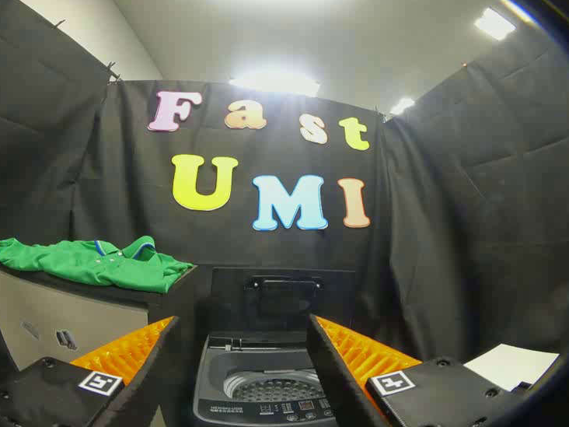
The distance between the camera and the surface at (x=256, y=71) comes out to 2667mm.
Between the surface at (x=442, y=306) and the surface at (x=362, y=372), the lens is nearest to the surface at (x=362, y=372).
Between the surface at (x=105, y=203) and the surface at (x=156, y=163), the one that lies farther from the camera is the surface at (x=156, y=163).
